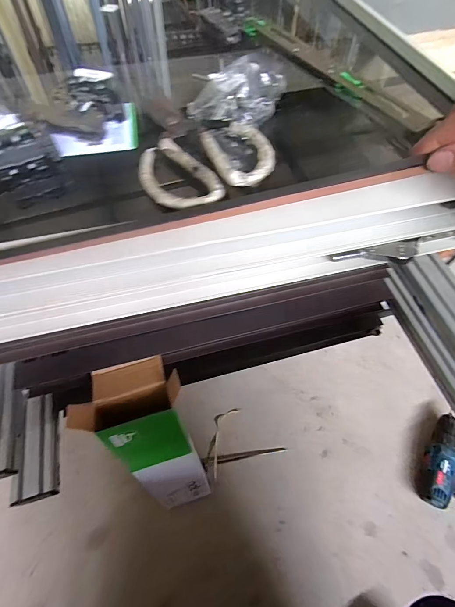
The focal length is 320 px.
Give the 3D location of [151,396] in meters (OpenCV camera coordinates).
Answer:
(-0.093, 0.113, 0.389)

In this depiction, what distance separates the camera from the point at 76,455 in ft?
2.201

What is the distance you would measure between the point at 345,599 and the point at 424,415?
14.77 inches

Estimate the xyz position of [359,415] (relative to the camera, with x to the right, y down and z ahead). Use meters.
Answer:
(0.301, 0.255, 0.727)

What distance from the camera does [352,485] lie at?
0.655m

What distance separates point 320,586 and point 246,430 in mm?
293

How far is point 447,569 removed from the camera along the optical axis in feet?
1.940

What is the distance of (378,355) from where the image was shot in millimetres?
764

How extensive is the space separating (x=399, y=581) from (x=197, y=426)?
467mm

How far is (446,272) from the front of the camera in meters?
0.393

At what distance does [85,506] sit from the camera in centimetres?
65.2

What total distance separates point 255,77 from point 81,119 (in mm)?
171

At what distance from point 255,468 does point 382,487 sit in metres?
0.262

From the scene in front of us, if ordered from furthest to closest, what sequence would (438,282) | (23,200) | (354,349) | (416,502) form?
(354,349)
(416,502)
(438,282)
(23,200)

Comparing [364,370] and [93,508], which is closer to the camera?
[93,508]

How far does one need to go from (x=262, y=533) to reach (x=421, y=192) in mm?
662

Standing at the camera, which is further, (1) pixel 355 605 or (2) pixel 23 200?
(1) pixel 355 605

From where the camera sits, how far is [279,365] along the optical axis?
79.0 centimetres

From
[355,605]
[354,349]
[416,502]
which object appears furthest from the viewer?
[354,349]

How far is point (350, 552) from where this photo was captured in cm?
59.4

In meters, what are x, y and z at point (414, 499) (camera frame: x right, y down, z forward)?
(0.381, 0.399, 0.648)

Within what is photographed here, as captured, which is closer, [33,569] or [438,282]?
[438,282]

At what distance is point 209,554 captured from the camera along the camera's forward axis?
2.081 feet
